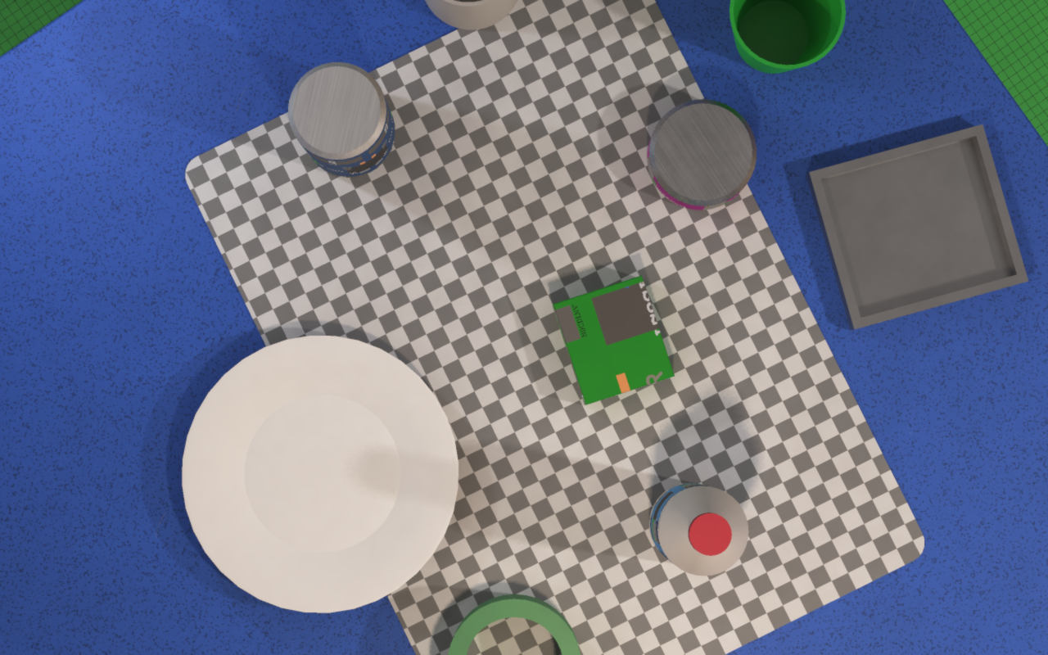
- Depth of the bottle at (698,528) from the viewer? Tell me briefly.
- Approximately 1.41 meters.
- What's nearer the camera in this picture, the box at (613,340) or the point at (1043,134)? Answer in a sentence.
- The box at (613,340) is in front.
- Tell me the distance between the point at (1043,134) and the can at (702,154). Tell me briefly.
- Best guess: 1.04 meters.
- Compute the depth of the can at (702,154) in camera coordinates. Answer in a sentence.
- I'd estimate 1.57 meters.
- Depth of the point at (827,295) from the viewer? Answer in a sentence.
- The camera is 1.60 meters from the point at (827,295).
- How far is the point at (72,539) from where the picture was taken? Tell me briefly.
- Around 1.59 meters.
- What's the camera depth reading for the point at (318,588)? Tell me briefly.
- About 1.57 meters.
- Checking: how far is the point at (435,205) from my camera right now? Tell me briefly.
- Close to 1.60 meters.
